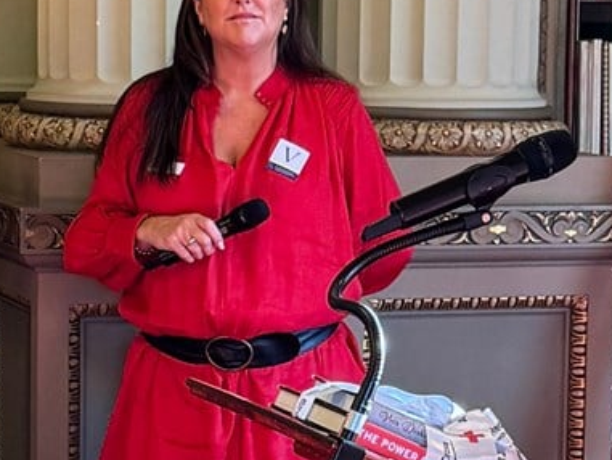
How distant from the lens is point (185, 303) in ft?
9.85

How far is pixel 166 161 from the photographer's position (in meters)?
3.04

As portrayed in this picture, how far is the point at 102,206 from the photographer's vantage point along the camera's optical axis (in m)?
3.09

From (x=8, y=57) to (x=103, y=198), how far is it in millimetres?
961

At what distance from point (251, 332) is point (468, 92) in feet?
2.95

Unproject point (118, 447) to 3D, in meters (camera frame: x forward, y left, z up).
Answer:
(3.11, 0.34, -0.39)

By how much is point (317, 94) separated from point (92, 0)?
23.8 inches

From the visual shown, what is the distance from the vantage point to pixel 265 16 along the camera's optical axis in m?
3.02

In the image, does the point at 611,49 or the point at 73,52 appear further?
the point at 611,49

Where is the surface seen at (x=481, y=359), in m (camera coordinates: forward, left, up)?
(3.64, -0.37, -0.27)

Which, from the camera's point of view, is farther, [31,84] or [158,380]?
[31,84]

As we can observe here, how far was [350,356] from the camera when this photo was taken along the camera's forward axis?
3126 millimetres

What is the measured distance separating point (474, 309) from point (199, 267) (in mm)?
830

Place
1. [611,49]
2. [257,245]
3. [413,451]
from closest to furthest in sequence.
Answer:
[413,451] → [257,245] → [611,49]

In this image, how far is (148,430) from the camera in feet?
10.1

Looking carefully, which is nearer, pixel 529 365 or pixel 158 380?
pixel 158 380

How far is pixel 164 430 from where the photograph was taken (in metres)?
3.04

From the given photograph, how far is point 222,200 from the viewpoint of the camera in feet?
9.89

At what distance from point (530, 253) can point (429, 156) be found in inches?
11.4

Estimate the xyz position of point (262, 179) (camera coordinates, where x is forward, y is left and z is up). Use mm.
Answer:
(3022, 75, 87)

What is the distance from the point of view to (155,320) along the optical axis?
3.04 meters

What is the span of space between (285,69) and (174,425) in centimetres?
66

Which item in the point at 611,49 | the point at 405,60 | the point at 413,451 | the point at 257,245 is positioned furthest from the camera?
the point at 611,49
